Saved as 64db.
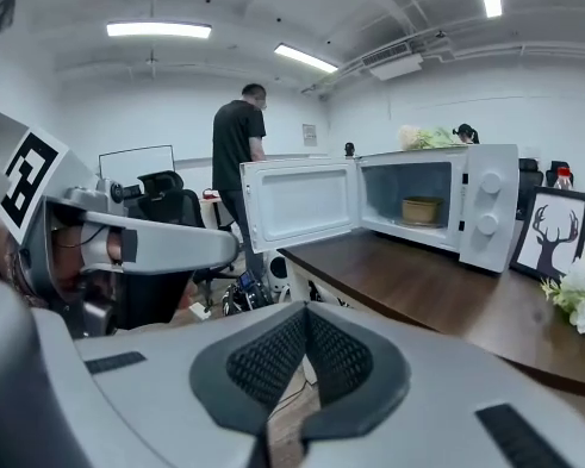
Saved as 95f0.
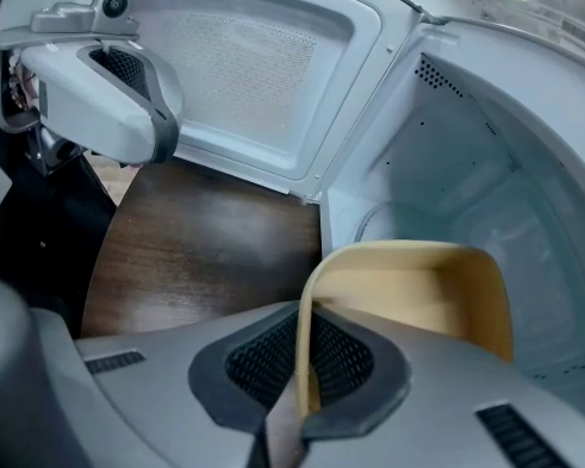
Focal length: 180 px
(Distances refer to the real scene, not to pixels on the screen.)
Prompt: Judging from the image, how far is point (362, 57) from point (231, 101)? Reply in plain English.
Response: Roughly 137 millimetres.

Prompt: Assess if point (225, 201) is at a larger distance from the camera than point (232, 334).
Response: yes

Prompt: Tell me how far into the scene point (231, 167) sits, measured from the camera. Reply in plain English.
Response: The depth is 223 millimetres.

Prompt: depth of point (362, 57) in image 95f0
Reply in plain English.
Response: I'd estimate 96 millimetres.

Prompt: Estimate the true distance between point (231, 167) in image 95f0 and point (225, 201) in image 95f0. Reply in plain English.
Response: They're about 46 millimetres apart.

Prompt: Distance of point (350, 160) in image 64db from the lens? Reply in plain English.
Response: Depth: 513 millimetres.

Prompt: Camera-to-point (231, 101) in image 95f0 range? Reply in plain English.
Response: Roughly 161 millimetres from the viewpoint.

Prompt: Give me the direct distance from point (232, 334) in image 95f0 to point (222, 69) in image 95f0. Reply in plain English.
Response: It comes to 214 millimetres.

